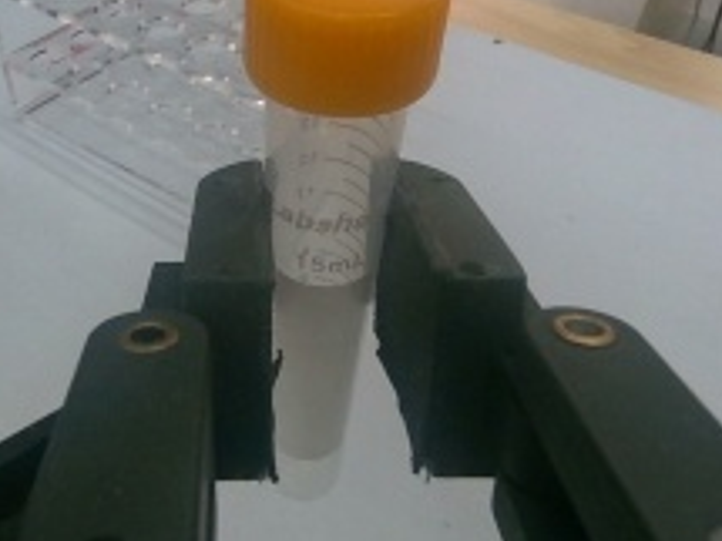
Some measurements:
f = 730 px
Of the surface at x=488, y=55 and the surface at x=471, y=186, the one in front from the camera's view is the surface at x=471, y=186.
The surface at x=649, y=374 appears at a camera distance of 0.072 m.
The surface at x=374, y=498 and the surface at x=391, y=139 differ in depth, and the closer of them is the surface at x=391, y=139.
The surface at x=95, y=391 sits 0.065 m from the camera.
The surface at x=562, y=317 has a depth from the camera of 0.081 m.
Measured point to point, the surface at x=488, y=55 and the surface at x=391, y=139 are 0.335 m apart.
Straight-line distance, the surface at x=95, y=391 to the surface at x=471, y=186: 0.271 m.
